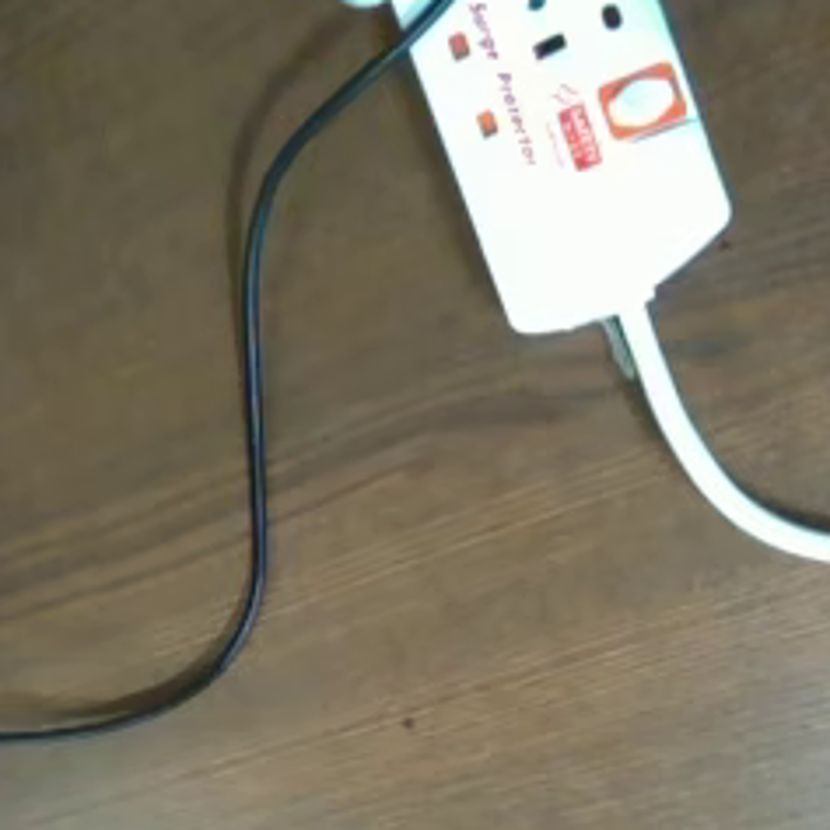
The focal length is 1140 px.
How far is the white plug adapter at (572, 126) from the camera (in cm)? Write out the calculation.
Real span: about 6.5 cm
Endpoints: (456, 170), (686, 85)
Apparent span = sqrt((686 - 456)^2 + (170 - 85)^2) = 245 px
Depth = focal length * real span / apparent span = 1140 * 6.5 / 245 = 30.2 cm
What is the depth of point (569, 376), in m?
0.35
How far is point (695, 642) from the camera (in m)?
0.35
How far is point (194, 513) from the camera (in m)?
0.39
